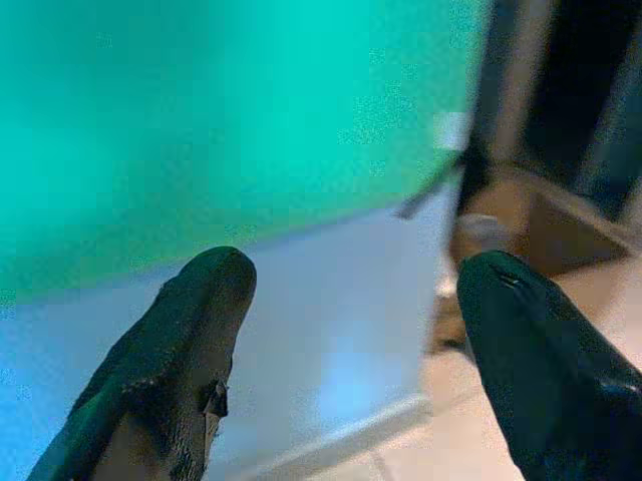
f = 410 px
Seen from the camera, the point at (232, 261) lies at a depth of 4 inches.
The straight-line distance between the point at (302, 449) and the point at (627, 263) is 31 inches.
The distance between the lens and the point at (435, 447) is 33 inches.
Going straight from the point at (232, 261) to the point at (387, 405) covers 33 inches.
